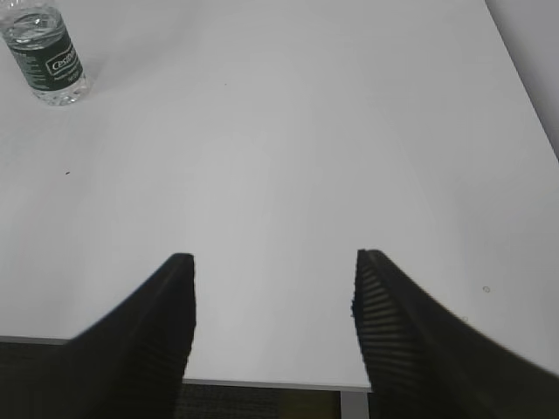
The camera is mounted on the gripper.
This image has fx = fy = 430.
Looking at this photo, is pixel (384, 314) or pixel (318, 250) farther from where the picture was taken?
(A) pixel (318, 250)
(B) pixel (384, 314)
A
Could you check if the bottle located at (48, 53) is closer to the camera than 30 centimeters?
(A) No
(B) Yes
A
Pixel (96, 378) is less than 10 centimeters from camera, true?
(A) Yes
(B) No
A
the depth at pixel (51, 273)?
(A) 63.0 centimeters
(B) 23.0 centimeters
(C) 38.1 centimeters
C
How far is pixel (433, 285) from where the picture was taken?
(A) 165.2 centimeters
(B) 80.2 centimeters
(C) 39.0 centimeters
C
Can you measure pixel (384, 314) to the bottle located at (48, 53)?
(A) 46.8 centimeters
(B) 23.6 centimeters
A
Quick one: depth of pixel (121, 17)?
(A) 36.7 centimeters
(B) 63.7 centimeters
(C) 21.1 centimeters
B
